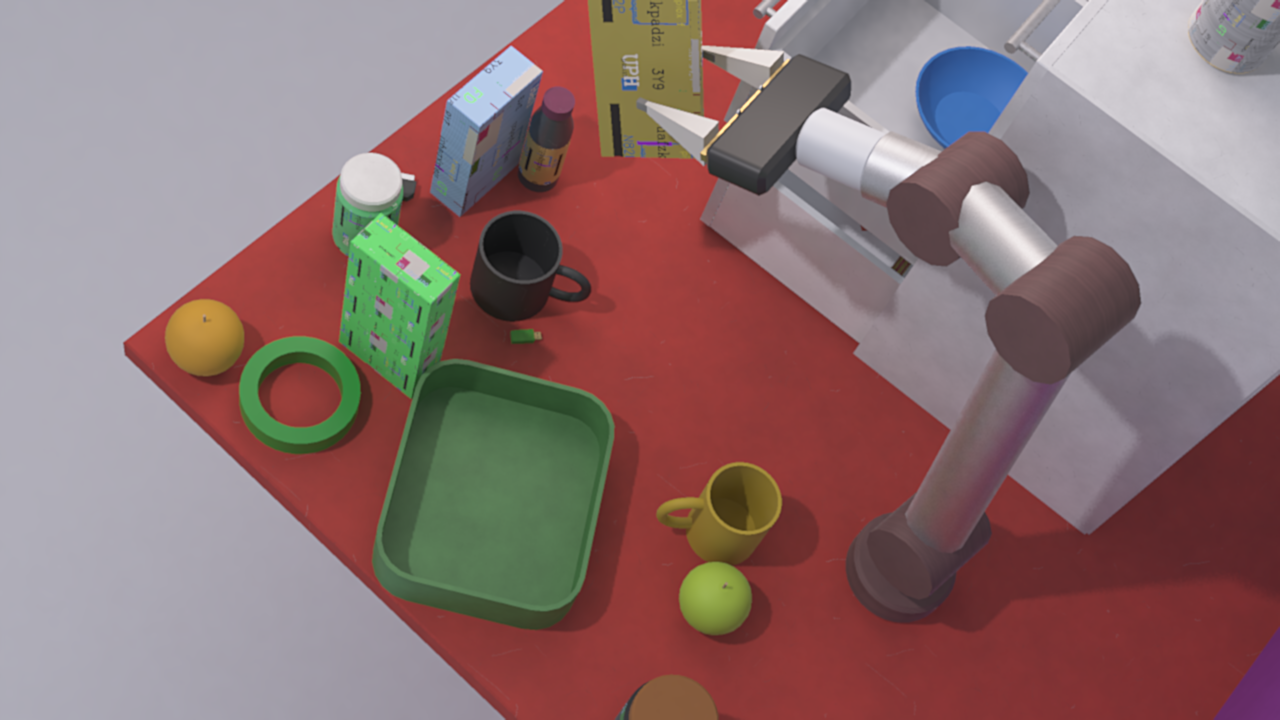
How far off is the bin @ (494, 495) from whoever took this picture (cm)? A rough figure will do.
161 centimeters
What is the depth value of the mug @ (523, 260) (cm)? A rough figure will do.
173 centimeters
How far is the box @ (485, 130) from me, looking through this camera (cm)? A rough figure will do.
162 centimeters
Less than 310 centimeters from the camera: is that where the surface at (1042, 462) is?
yes
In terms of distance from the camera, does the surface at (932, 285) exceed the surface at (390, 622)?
no
